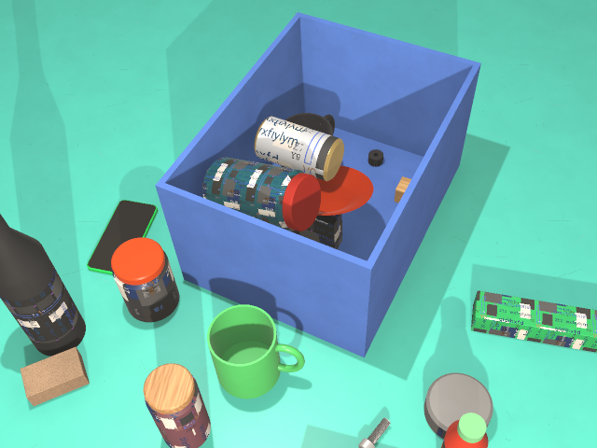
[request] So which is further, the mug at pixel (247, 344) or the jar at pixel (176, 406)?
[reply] From the camera's viewpoint, the farther of the mug at pixel (247, 344) and the jar at pixel (176, 406) is the mug.
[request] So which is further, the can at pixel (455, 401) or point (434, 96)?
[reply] From the camera's viewpoint, the farther of the can at pixel (455, 401) and point (434, 96) is point (434, 96).
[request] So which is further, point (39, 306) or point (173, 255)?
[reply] From the camera's viewpoint, the farther of point (39, 306) and point (173, 255) is point (173, 255).
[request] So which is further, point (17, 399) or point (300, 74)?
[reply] From the camera's viewpoint, the farther of point (17, 399) and point (300, 74) is point (300, 74).
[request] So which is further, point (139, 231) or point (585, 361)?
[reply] From the camera's viewpoint, the farther of point (139, 231) and point (585, 361) is point (139, 231).
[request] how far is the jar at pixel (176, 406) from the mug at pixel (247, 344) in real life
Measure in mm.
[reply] Measured in 3D, the distance from the mug at pixel (247, 344) to the jar at pixel (176, 406) is 206 mm.
